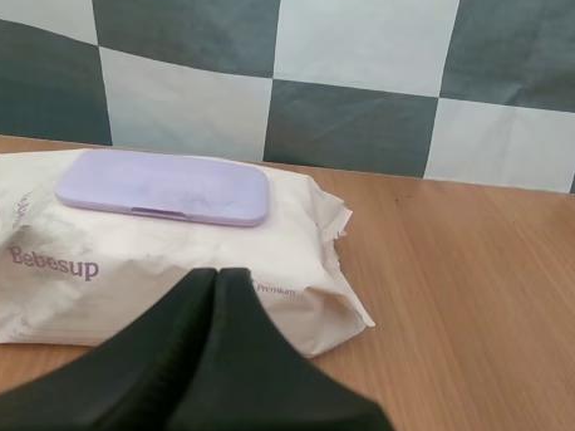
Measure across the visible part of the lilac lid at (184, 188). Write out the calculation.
Real size ≈ 10.8 cm
Edge pixels: (64, 174), (268, 198)
Size in pixels = √((268 - 64)² + (198 - 174)²) = 205 px
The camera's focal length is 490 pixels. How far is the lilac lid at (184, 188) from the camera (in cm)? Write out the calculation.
Depth = focal length · real size / size in pixels = 490 · 10.8 / 205 = 25.8 cm
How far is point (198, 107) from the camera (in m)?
0.431
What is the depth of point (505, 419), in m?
0.256
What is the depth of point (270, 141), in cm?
44.4
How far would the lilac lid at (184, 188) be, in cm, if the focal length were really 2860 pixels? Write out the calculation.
Depth = focal length · real size / size in pixels = 2860 · 10.8 / 205 = 150.7 cm
